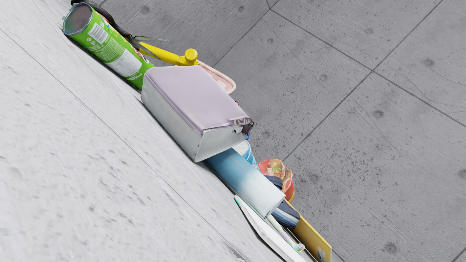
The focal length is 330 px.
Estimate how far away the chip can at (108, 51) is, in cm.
69.7
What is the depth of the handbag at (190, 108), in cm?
66.4
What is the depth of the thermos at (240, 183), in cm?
69.1
